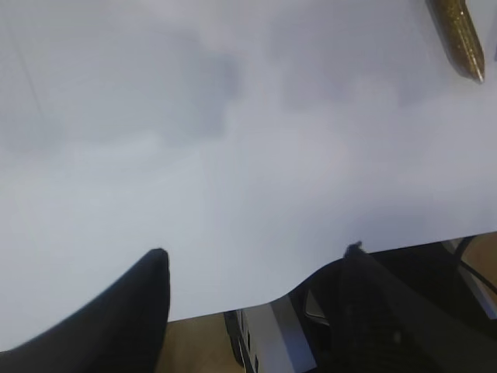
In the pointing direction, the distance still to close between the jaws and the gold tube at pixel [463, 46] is 119 mm.
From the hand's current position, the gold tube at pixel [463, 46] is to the right.
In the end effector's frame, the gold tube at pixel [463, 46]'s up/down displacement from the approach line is 62 mm up.
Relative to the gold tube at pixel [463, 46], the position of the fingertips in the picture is lower.
